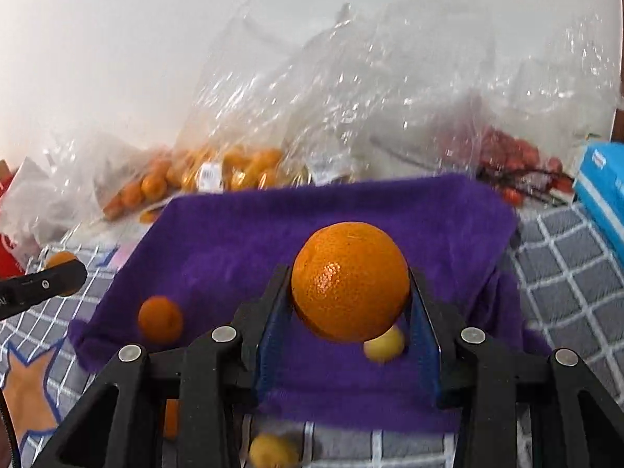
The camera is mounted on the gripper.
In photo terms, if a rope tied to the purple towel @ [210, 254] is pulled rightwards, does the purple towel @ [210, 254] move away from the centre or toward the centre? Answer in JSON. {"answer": "toward the centre"}
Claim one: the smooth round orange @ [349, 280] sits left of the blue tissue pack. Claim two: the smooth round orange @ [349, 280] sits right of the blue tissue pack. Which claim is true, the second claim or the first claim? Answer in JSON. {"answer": "the first claim"}
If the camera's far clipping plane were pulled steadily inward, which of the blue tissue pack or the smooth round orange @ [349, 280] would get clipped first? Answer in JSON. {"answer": "the blue tissue pack"}
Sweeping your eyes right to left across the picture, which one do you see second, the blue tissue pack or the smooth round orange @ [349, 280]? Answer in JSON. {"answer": "the smooth round orange"}
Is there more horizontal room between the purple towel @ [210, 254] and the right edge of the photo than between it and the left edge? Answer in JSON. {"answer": "yes"}
